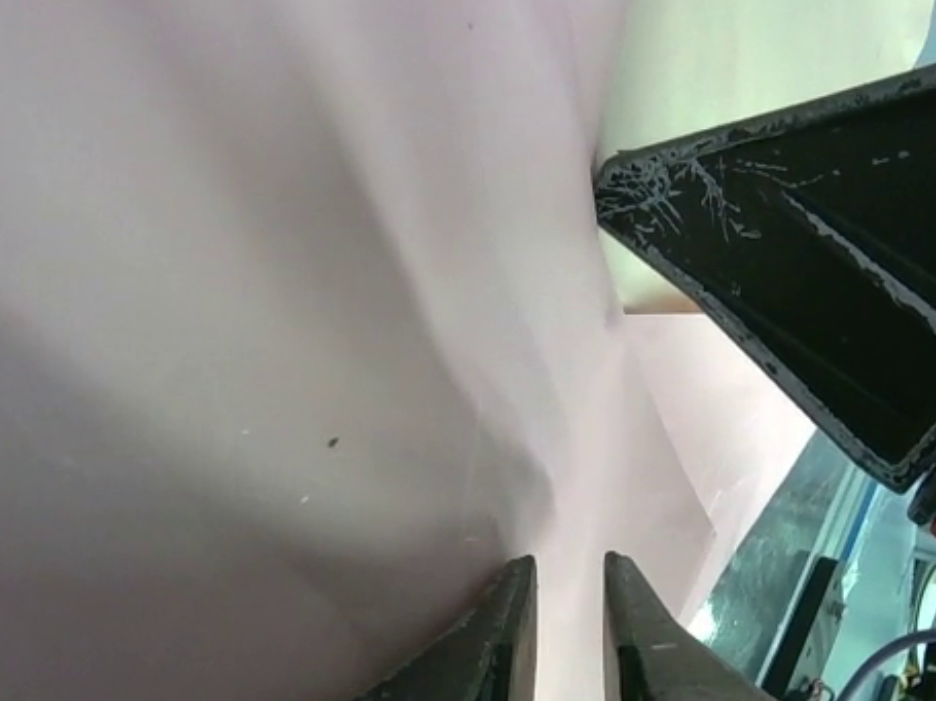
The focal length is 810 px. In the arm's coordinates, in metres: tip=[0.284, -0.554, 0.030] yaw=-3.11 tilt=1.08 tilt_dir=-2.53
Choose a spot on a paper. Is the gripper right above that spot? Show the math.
Paper: at (214, 336)
Spot straight below the gripper: (521, 548)
Offset right in the image ≈ -0.057 m
Offset up in the image ≈ 0.052 m
Image right, in the arm's axes = (cos(yaw), sin(yaw)) = (cos(-3.11), sin(-3.11)) = (-1.000, -0.032)
Image up, in the arm's axes = (-sin(yaw), cos(yaw)) = (0.032, -1.000)
Move = offset right × image right + offset up × image up = -0.057 × (-1.000, -0.032) + 0.052 × (0.032, -1.000) = (0.059, -0.050) m
New position = tip + move = (0.284, -0.554) + (0.059, -0.050) = (0.343, -0.604) m
Distance to move = √(0.059² + (-0.050)²) = 0.077 m
Lined up (within 0.02 m)? 0.077 ≥ 0.02, so no
